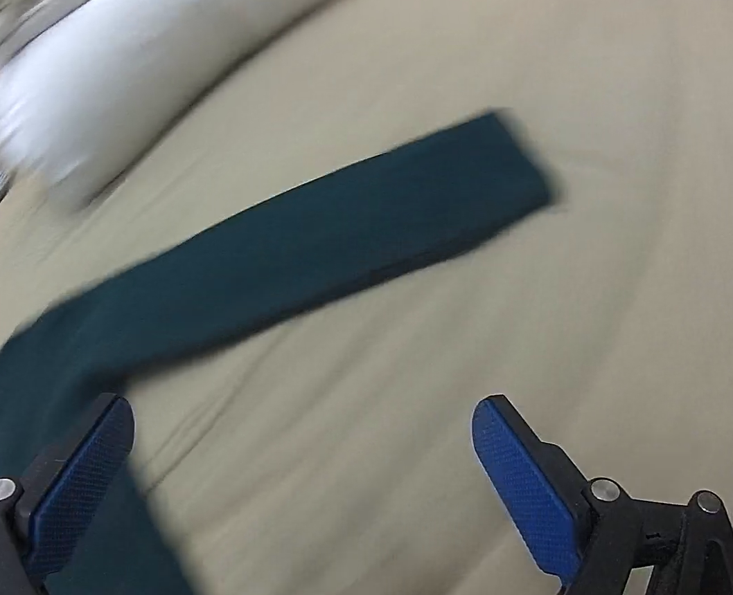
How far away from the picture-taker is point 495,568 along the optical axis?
16.4cm

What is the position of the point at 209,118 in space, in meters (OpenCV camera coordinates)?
(-0.216, -0.254, 0.538)

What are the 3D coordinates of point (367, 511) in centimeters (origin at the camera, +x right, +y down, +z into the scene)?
(0.4, 11.0, 20.2)

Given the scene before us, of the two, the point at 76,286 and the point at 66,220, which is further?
the point at 66,220

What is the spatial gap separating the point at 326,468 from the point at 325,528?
34mm

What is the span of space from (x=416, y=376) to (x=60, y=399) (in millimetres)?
317

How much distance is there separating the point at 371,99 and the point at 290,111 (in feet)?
0.35

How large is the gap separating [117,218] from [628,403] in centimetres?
57.5

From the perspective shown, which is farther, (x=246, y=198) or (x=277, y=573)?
(x=246, y=198)

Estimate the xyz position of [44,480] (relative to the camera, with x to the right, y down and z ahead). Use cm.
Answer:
(-6.6, 4.0, 6.5)

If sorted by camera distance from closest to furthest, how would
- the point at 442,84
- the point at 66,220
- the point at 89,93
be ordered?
1. the point at 442,84
2. the point at 89,93
3. the point at 66,220

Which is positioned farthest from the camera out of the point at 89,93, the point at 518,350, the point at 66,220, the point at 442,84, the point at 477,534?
the point at 66,220

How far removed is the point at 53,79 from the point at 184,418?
0.55 m

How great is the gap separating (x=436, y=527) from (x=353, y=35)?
60.1 cm

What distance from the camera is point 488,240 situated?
0.26 meters

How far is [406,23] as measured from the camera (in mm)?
506

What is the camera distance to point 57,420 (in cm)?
30.2

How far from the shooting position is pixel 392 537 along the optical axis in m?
0.19

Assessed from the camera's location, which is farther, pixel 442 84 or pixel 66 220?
pixel 66 220

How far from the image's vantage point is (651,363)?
0.592ft

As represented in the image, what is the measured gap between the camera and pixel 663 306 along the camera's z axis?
191 millimetres

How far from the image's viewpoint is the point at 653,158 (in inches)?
9.44

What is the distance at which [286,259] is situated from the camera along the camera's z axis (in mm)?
303
